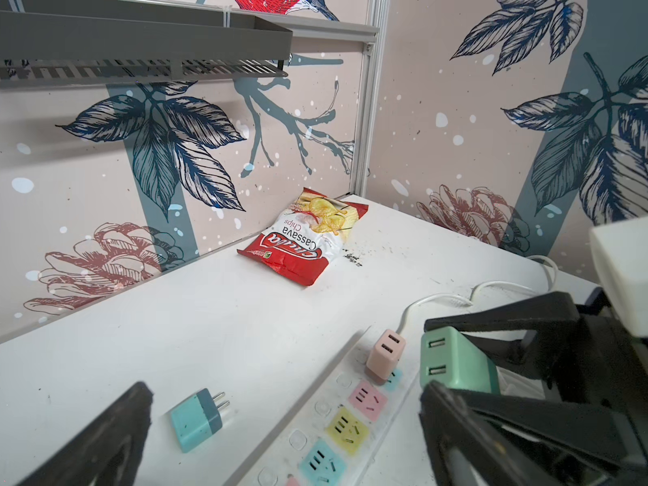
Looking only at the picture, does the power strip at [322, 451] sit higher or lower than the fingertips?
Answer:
lower
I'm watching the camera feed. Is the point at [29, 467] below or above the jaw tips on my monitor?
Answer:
below
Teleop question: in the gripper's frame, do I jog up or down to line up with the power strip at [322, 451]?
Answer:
down
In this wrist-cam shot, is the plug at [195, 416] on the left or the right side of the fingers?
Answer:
left
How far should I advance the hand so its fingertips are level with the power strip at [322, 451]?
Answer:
roughly 9.1 cm
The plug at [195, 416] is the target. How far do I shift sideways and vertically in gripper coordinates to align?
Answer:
9.6 cm to the left, then 21.3 cm down
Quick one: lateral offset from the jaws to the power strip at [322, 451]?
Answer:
4.0 cm to the right
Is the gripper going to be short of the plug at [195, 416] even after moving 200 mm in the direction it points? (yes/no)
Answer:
no
